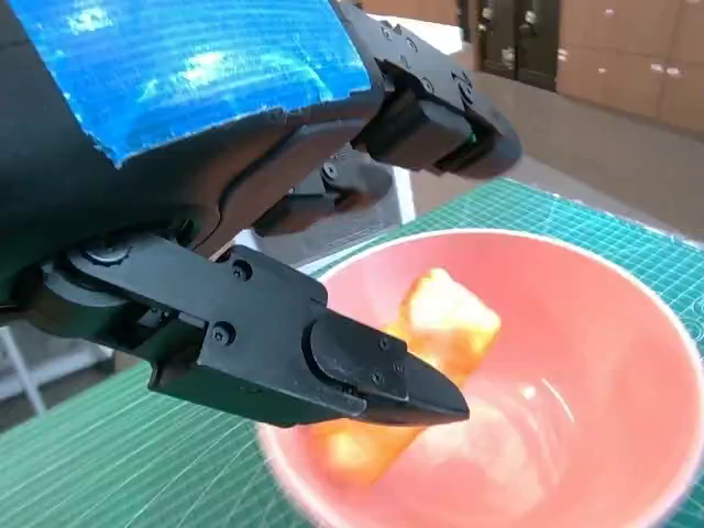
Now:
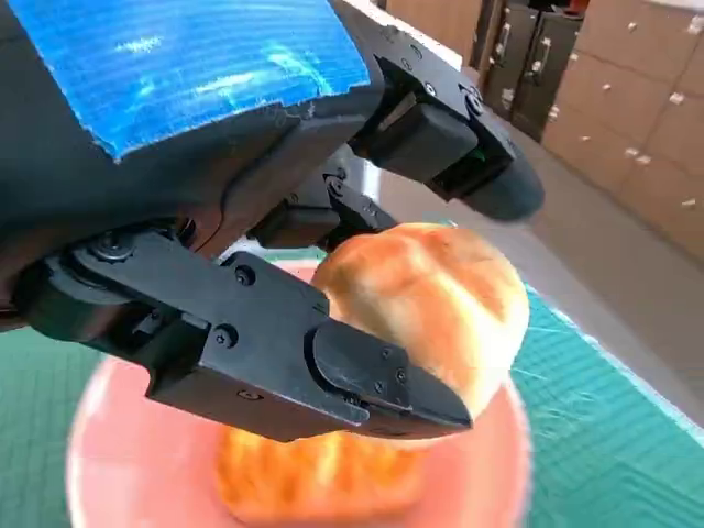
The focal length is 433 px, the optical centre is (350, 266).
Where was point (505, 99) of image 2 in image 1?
[506, 60]
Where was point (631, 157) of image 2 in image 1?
[658, 73]
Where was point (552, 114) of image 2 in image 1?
[561, 58]
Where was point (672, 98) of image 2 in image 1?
[688, 1]
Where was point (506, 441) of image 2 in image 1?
[659, 336]
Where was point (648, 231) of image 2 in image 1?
[700, 142]
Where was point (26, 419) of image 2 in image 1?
[188, 446]
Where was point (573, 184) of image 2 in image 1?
[602, 120]
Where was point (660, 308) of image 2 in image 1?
out of view
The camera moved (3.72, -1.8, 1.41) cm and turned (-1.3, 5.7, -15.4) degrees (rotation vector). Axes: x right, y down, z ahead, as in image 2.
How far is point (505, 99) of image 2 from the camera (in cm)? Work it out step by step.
Same point in image 1: (506, 60)
Lens distortion: small
Without the rotation = (506, 60) rotated by (1.3, -5.7, 15.4) degrees = (509, 98)
Parallax in x = 509 - 505 = 4 px, too small to triangulate
Estimated depth ≈ 283.1 cm
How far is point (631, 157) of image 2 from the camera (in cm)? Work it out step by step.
Same point in image 1: (658, 73)
Lens distortion: small
Without the rotation = (658, 73) rotated by (1.3, -5.7, 15.4) degrees = (638, 153)
Parallax in x = 638 - 631 = 7 px, too small to triangulate
Estimated depth ≈ 192.1 cm
